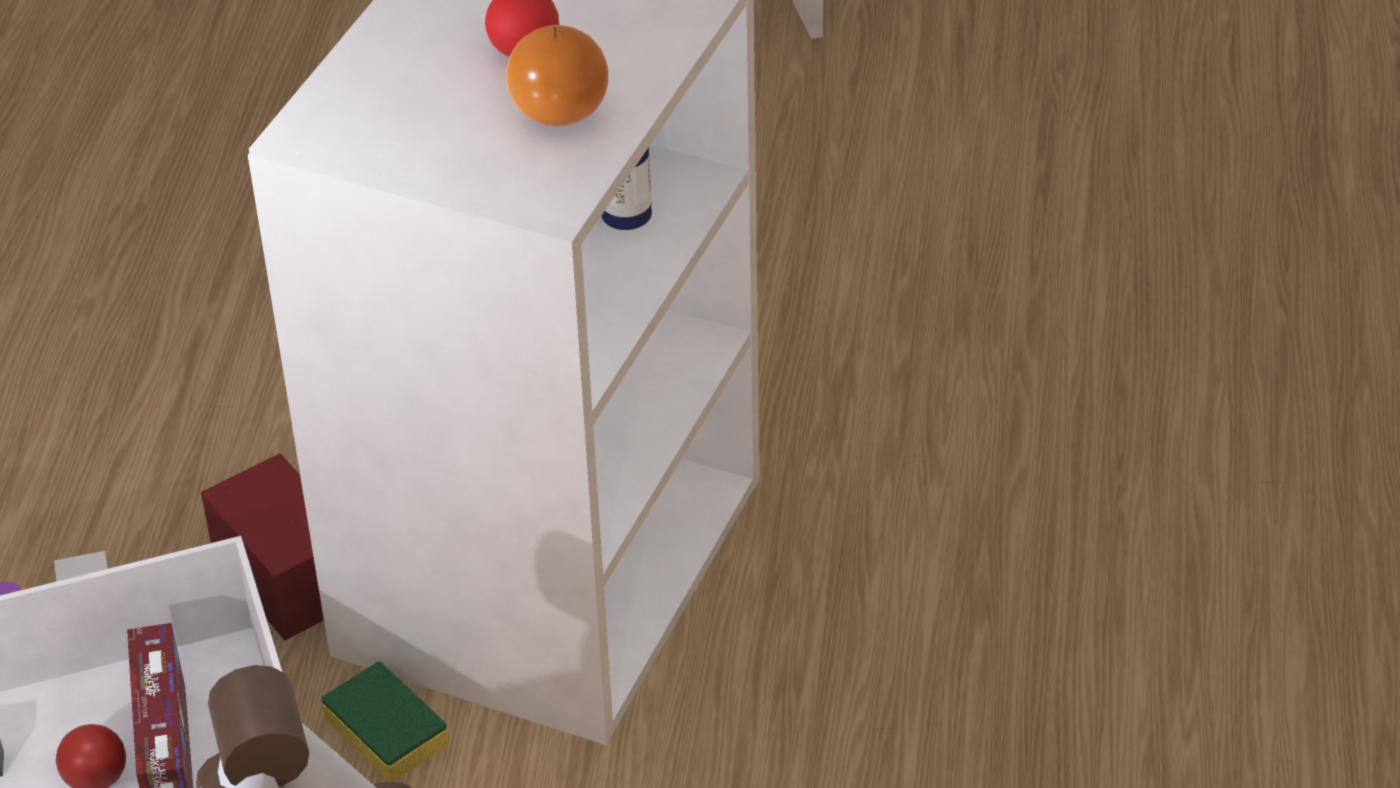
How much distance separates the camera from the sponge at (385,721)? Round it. About 2.7 meters from the camera.
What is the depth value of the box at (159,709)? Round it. About 2.6 meters from the camera.
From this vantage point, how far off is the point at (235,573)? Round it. Roughly 2.7 meters.
